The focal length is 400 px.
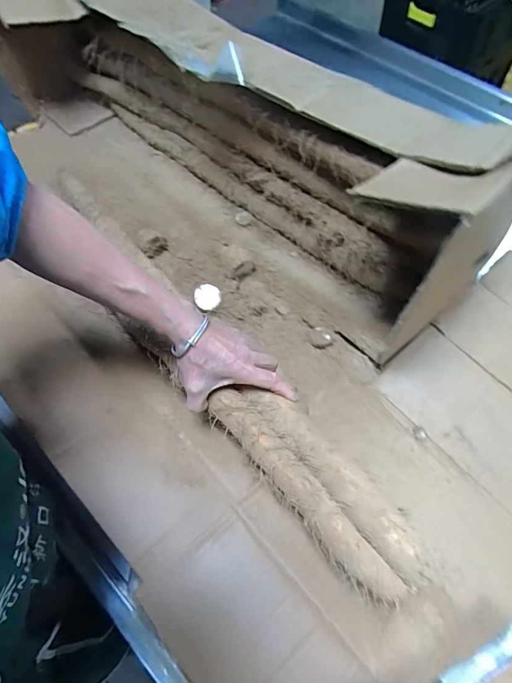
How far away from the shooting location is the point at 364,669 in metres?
0.355

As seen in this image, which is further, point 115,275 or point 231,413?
point 231,413

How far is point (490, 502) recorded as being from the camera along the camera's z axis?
1.489 ft

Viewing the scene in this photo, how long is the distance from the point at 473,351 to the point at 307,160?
351mm

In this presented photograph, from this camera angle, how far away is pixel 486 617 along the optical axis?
386 mm

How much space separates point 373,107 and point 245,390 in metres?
0.415

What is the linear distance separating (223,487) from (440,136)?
50.7 centimetres

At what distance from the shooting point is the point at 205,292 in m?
0.624

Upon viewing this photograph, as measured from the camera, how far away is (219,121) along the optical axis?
26.54 inches

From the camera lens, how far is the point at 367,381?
0.541 metres

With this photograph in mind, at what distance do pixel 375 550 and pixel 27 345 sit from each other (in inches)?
19.52

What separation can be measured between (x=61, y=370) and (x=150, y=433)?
14.9 centimetres

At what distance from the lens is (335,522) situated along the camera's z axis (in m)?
0.385

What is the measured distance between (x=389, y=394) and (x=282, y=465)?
19.8 cm

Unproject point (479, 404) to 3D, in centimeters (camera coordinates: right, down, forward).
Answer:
(29.7, 8.4, 50.6)

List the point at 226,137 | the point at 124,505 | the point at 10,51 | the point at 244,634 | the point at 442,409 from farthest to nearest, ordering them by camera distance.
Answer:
the point at 10,51 → the point at 226,137 → the point at 442,409 → the point at 124,505 → the point at 244,634

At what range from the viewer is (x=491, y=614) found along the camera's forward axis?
388 millimetres

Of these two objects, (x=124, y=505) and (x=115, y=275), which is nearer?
(x=115, y=275)

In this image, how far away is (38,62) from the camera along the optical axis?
0.849 meters

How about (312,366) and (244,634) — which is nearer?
(244,634)

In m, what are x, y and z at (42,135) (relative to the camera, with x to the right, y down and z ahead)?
(-0.414, -0.399, 0.838)

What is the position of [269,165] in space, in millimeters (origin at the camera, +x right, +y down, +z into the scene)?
(23, -266, 628)

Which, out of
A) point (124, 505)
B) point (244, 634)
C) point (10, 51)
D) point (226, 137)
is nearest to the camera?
point (244, 634)
